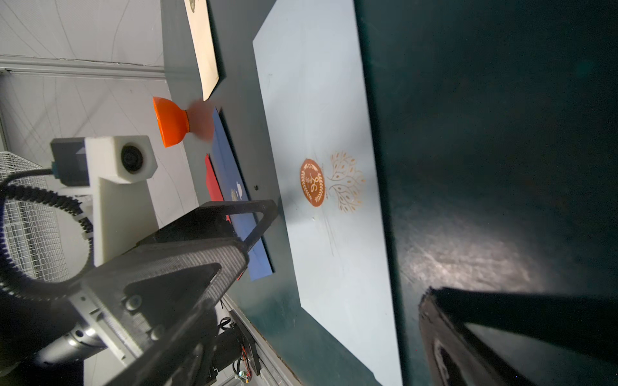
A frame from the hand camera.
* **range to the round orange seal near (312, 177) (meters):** 0.148
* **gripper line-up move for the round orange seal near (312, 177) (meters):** 0.002 to the left, then 0.029 up
